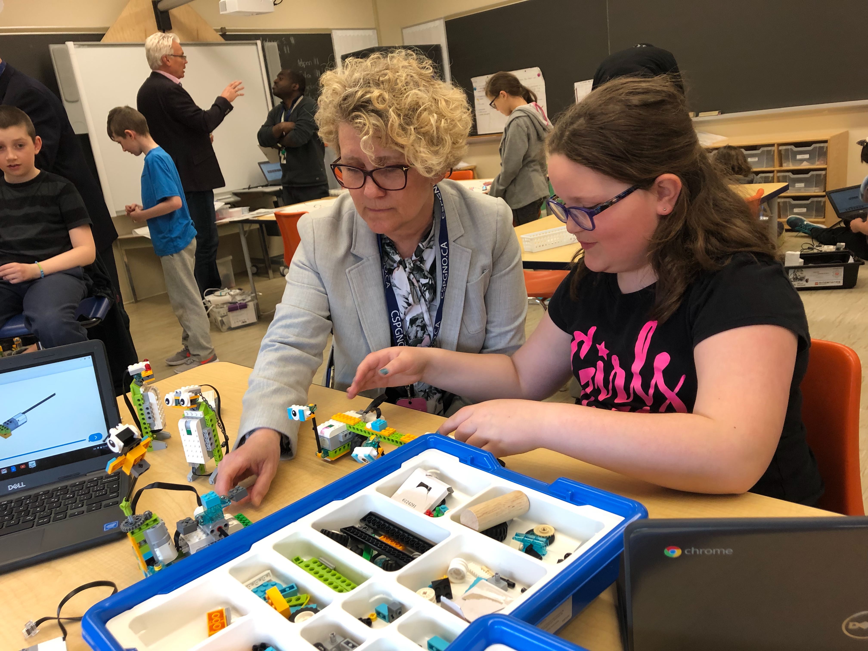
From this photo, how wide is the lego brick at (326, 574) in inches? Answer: 0.7
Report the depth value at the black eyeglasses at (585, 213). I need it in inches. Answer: 46.3
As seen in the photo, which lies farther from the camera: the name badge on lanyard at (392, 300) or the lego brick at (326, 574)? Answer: name badge on lanyard
